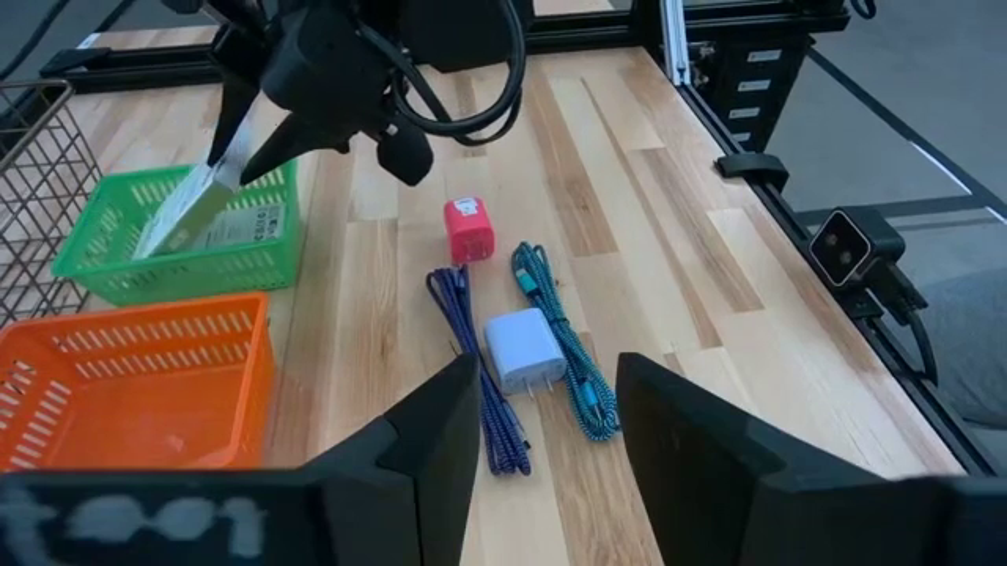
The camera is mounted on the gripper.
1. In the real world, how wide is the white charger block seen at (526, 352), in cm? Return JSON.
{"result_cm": 4.2}
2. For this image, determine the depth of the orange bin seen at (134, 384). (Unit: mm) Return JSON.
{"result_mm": 332}
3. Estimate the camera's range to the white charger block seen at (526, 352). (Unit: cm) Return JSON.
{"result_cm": 31.7}
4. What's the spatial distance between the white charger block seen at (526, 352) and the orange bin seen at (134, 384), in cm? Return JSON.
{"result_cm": 25.8}
